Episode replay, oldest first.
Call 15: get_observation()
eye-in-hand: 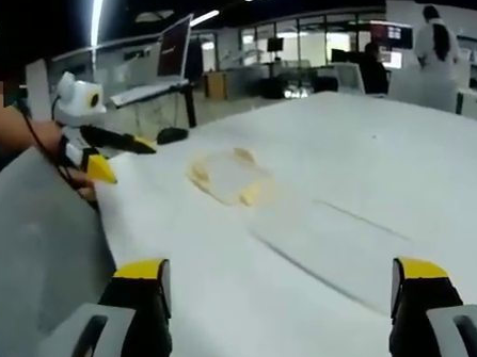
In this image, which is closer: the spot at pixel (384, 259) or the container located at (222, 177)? The spot at pixel (384, 259), it seems.
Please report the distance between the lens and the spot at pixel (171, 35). It's about 766 millimetres away.
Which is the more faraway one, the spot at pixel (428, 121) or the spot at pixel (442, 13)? That would be the spot at pixel (442, 13).
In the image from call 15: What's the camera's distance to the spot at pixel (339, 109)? It's about 789 millimetres away.
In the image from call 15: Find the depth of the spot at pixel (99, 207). Estimated at 368 millimetres.
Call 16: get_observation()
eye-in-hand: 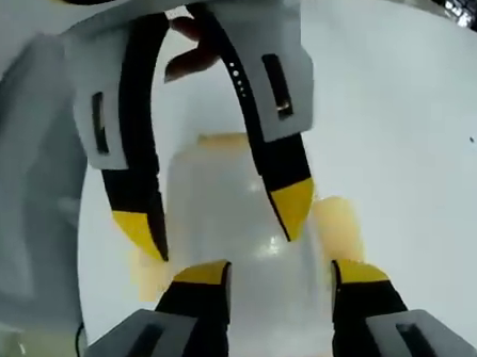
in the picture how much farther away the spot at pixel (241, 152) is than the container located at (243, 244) Around 36 millimetres deeper.
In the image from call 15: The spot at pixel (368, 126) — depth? Roughly 582 millimetres.
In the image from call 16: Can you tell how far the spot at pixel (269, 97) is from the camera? 78 millimetres from the camera.
